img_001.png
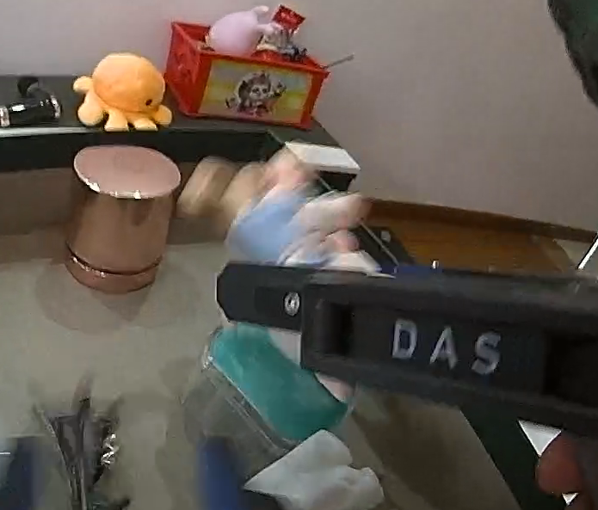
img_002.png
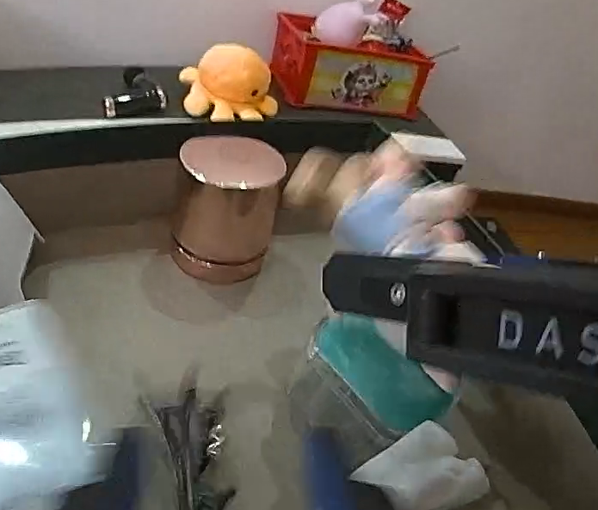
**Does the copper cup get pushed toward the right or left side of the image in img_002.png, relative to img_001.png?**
right

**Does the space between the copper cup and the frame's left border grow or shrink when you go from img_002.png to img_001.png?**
shrink

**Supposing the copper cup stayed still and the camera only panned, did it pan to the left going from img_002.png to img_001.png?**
no

